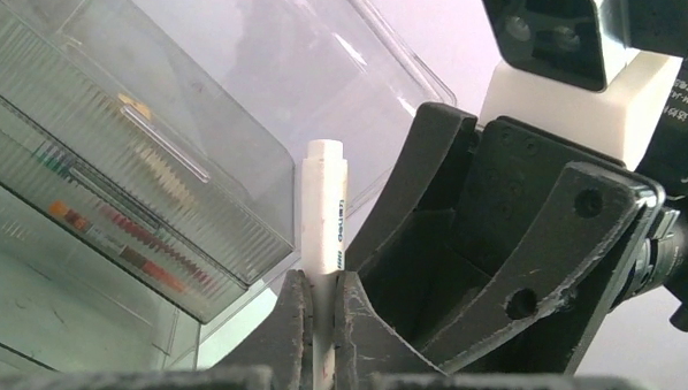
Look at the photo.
**Question:** How far does the spot at pixel (190, 255) lie from the point of view of this shot?
**Answer:** approximately 369 millimeters

**Question:** how far away is the spot at pixel (58, 276) from the camera in this shot
**Answer:** approximately 382 millimeters

**Question:** what is distance between the spot at pixel (190, 255) and the spot at pixel (436, 46)
**Answer:** approximately 439 millimeters

**Question:** Of the spot at pixel (524, 32) and the spot at pixel (478, 109), which lies nearer to the camera?
**Answer:** the spot at pixel (524, 32)

**Question:** What distance is the spot at pixel (436, 46) from the camera at?
**Answer:** approximately 654 millimeters

**Question:** which is nearer, the spot at pixel (677, 251) or the spot at pixel (366, 21)
**Answer:** the spot at pixel (677, 251)

**Question:** how far away is the spot at pixel (58, 276) from the spot at pixel (524, 32)
**Answer:** approximately 378 millimeters

**Question:** From the spot at pixel (677, 251), how far is the spot at pixel (366, 21)?
**Answer:** approximately 291 millimeters

